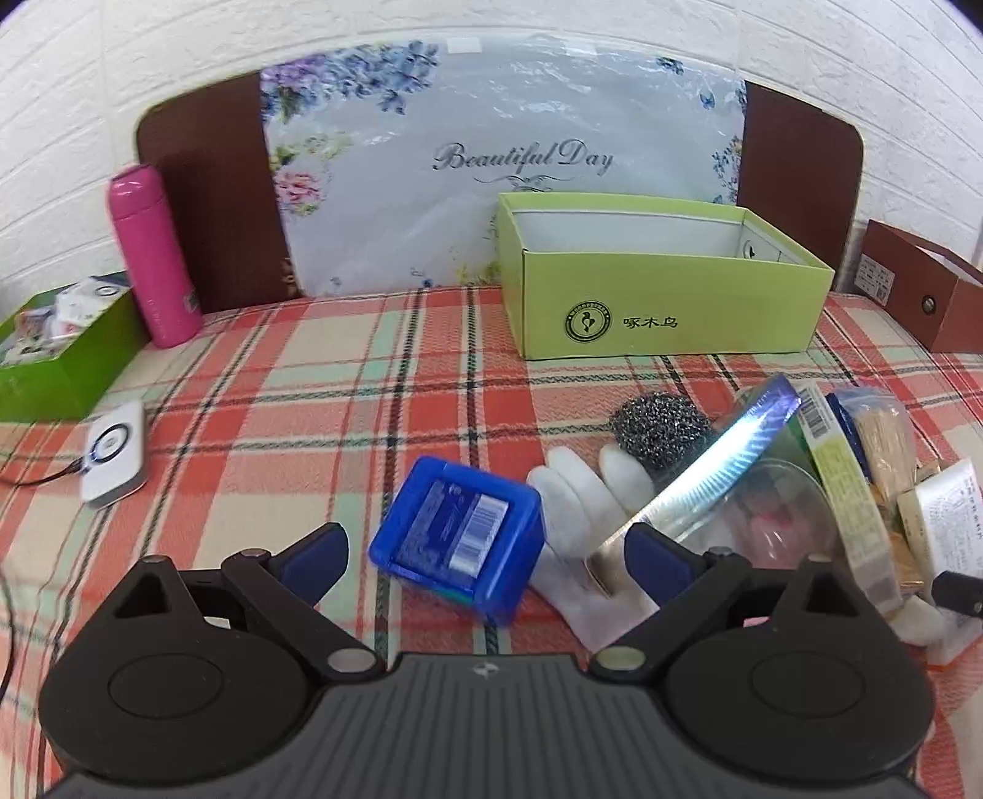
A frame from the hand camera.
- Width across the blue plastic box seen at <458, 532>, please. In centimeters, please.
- Around 6.6 centimeters across.
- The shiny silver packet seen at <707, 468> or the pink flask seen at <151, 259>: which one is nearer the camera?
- The shiny silver packet is in front.
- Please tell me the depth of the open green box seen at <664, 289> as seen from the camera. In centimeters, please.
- 30.6 centimeters from the camera.
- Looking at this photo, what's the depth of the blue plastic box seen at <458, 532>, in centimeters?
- That's 17.2 centimeters.
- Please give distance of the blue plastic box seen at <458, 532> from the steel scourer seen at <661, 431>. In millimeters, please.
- The distance is about 133 millimeters.
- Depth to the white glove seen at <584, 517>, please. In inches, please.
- 9.4 inches.
